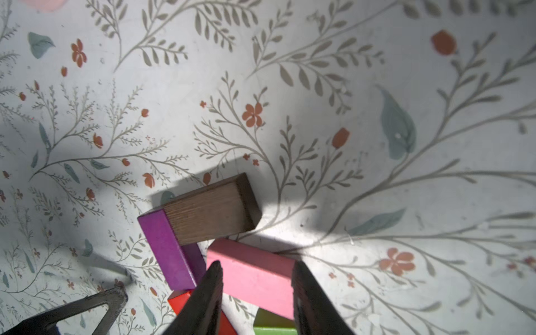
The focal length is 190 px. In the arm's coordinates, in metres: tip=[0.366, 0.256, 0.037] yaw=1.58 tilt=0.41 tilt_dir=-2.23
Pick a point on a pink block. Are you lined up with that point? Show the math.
Pink block: at (257, 272)
Going straight down, the gripper lands at: (274, 240)
Offset right in the picture ≈ -0.005 m
Offset up in the picture ≈ -0.011 m
Picture right, in the arm's axes = (cos(yaw), sin(yaw)) = (cos(1.58), sin(1.58)) = (-0.009, 1.000)
Picture up, in the arm's axes = (-sin(yaw), cos(yaw)) = (-1.000, -0.009)
Move = offset right × picture right + offset up × picture up = -0.005 × (-0.009, 1.000) + (-0.011) × (-1.000, -0.009) = (0.011, -0.005) m
Target = tip + move = (0.366, 0.256) + (0.011, -0.005) = (0.377, 0.251) m
Distance to move = √(0.011² + (-0.005)²) = 0.012 m
Lined up (within 0.02 m)? 0.012 < 0.02, so yes
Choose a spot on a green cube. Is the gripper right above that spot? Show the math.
Green cube: at (270, 323)
Going straight down, the gripper lands at: (274, 240)
Offset right in the picture ≈ 0.002 m
Offset up in the picture ≈ -0.049 m
Picture right, in the arm's axes = (cos(yaw), sin(yaw)) = (cos(1.58), sin(1.58)) = (-0.009, 1.000)
Picture up, in the arm's axes = (-sin(yaw), cos(yaw)) = (-1.000, -0.009)
Move = offset right × picture right + offset up × picture up = 0.002 × (-0.009, 1.000) + (-0.049) × (-1.000, -0.009) = (0.049, 0.002) m
Target = tip + move = (0.366, 0.256) + (0.049, 0.002) = (0.415, 0.258) m
Distance to move = √(0.049² + 0.002²) = 0.049 m
Lined up (within 0.02 m)? 0.049 ≥ 0.02, so no
